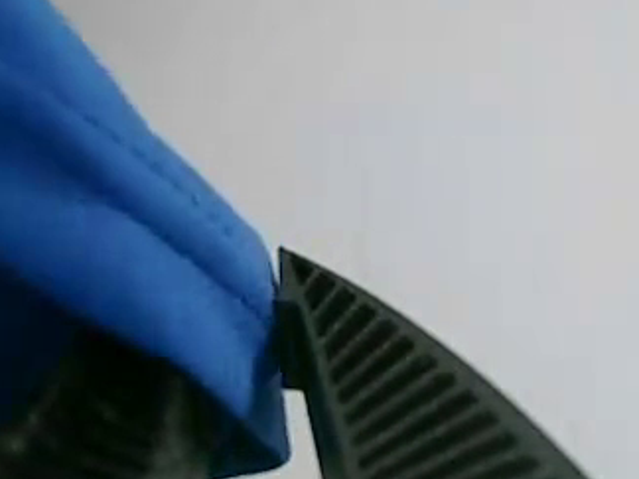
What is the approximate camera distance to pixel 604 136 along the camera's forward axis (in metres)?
0.529

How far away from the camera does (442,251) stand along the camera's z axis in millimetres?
528

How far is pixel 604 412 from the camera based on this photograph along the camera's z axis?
0.454 meters

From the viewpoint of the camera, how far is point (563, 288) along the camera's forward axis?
0.489 m

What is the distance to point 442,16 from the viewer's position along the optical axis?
62.5 cm

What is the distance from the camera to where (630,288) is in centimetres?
47.8

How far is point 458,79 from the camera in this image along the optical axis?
59.3 centimetres

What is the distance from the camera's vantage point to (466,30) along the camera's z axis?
0.613 metres

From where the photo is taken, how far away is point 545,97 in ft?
1.840
